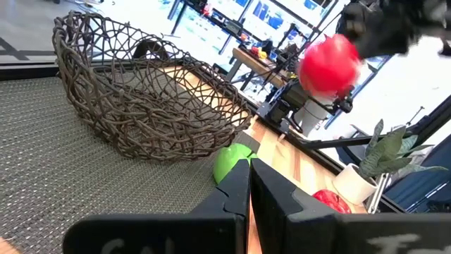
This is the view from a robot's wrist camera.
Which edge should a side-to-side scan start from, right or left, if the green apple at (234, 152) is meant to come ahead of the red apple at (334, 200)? left
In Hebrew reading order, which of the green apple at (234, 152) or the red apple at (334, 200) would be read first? the red apple
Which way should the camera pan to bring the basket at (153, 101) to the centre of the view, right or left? left
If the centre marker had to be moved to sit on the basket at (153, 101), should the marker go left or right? left
